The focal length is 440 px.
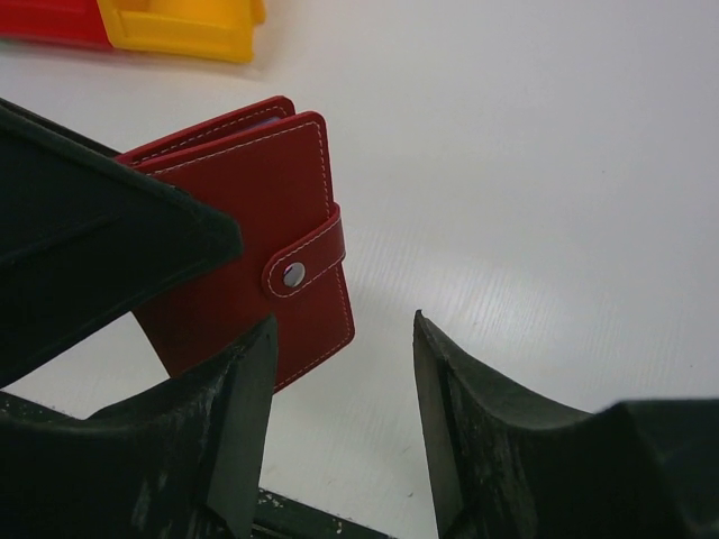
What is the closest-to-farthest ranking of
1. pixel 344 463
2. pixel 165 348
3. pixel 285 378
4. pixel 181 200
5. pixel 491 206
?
pixel 181 200, pixel 165 348, pixel 285 378, pixel 344 463, pixel 491 206

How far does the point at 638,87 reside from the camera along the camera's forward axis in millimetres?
405

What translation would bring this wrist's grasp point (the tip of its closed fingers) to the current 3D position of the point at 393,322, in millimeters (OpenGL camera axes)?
(32, -23, -225)

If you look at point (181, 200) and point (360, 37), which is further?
point (360, 37)

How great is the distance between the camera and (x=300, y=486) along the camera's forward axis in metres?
0.357

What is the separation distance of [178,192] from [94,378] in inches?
12.60

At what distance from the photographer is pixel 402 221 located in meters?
0.385

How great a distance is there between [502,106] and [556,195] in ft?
0.313

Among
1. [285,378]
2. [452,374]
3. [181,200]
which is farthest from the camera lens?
[285,378]

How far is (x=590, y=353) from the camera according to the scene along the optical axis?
0.374 metres

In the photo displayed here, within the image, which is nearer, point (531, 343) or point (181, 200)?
point (181, 200)

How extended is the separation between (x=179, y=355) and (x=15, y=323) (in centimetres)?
5.7

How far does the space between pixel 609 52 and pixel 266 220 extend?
1.367 ft

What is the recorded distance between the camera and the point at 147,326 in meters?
0.139

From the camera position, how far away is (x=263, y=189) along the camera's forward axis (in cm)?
14.0

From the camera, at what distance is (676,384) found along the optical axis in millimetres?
372

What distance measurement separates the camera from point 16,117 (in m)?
0.089

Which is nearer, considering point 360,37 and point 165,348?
point 165,348

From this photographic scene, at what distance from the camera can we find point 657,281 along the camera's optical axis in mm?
383

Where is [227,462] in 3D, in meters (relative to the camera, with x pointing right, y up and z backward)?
(-0.029, -0.041, -0.094)

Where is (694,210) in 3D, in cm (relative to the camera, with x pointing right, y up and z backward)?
(29.8, 5.5, -39.1)

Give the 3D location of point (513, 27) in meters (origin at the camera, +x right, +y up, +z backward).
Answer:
(0.142, 0.229, -0.409)

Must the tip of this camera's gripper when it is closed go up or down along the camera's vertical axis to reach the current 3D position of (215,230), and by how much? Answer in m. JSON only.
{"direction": "up", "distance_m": 0.032}

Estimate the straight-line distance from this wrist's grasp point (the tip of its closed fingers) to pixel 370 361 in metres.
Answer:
0.228

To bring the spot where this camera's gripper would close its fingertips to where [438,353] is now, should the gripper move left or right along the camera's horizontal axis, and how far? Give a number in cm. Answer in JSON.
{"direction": "right", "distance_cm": 2.5}

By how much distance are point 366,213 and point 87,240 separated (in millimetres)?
291

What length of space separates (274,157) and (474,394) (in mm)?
94
